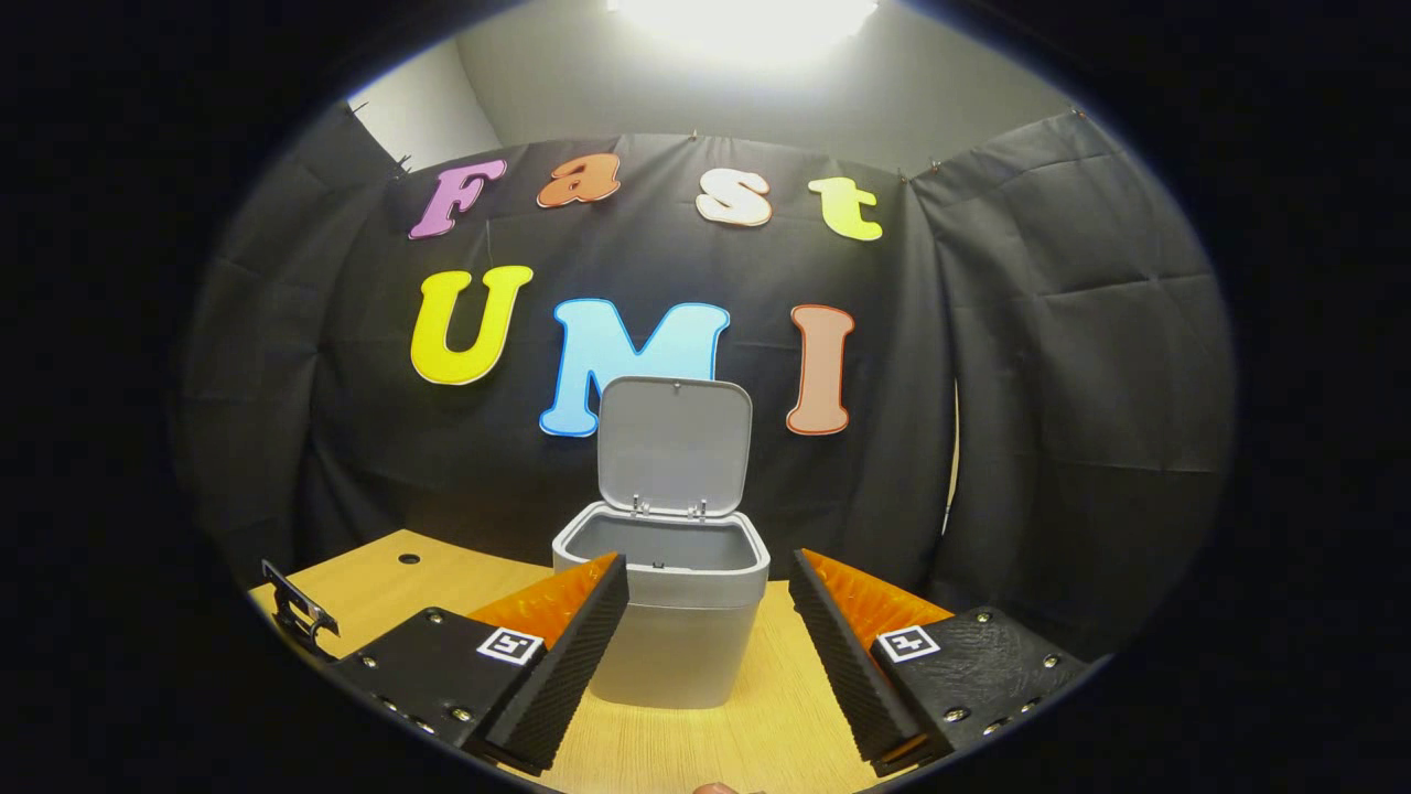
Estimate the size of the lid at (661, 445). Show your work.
Real size ~ 19.9 cm
Opposite edges: (598, 442), (748, 450)
Size in pixels = sqrt((748 - 598)**2 + (450 - 442)**2) = 150 px
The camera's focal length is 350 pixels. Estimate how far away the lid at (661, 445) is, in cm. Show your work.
Depth = focal length * real size / size in pixels = 350 * 19.9 / 150 = 46.4 cm
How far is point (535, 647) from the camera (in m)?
0.06
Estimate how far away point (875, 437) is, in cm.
75.8
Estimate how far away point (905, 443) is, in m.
0.74
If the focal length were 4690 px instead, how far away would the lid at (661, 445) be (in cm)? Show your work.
Depth = focal length * real size / size in pixels = 4690 * 19.9 / 150 = 622.2 cm
